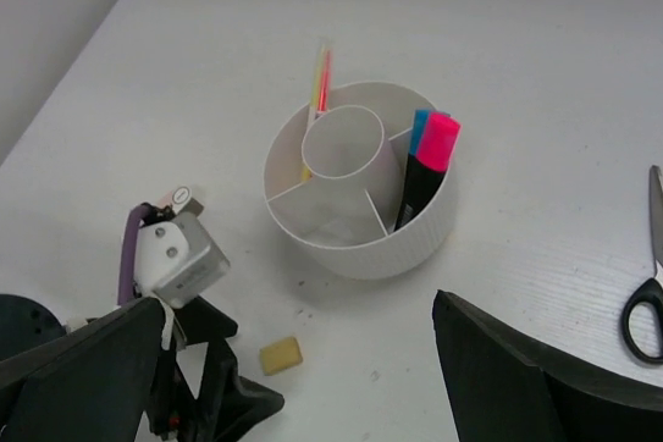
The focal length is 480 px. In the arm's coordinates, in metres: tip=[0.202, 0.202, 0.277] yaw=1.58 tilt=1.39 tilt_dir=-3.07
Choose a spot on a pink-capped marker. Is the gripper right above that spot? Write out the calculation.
Pink-capped marker: at (440, 136)
Where the gripper would land: (429, 421)
Offset right in the image: about 0.047 m
Offset up in the image: about 0.159 m
Image right, in the arm's axes = (cos(yaw), sin(yaw)) = (cos(1.58), sin(1.58)) = (-0.009, 1.000)
Image up, in the arm's axes = (-sin(yaw), cos(yaw)) = (-1.000, -0.009)
Move = offset right * image right + offset up * image up = 0.047 * (-0.009, 1.000) + 0.159 * (-1.000, -0.009) = (-0.159, 0.046) m
Goal = tip + move = (0.202, 0.202) + (-0.159, 0.046) = (0.043, 0.248) m
Distance to move = sqrt((-0.159)^2 + 0.046^2) = 0.166 m
Lined up (within 0.02 m)? 0.166 >= 0.02, so no
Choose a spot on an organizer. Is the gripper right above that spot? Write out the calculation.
Organizer: at (340, 214)
Where the gripper would land: (429, 421)
Offset right in the image: about -0.040 m
Offset up in the image: about 0.148 m
Image right, in the arm's axes = (cos(yaw), sin(yaw)) = (cos(1.58), sin(1.58)) = (-0.009, 1.000)
Image up, in the arm's axes = (-sin(yaw), cos(yaw)) = (-1.000, -0.009)
Move = offset right * image right + offset up * image up = -0.040 * (-0.009, 1.000) + 0.148 * (-1.000, -0.009) = (-0.148, -0.041) m
Goal = tip + move = (0.202, 0.202) + (-0.148, -0.041) = (0.054, 0.161) m
Distance to move = sqrt((-0.148)^2 + (-0.041)^2) = 0.154 m
Lined up (within 0.02 m)? 0.154 >= 0.02, so no
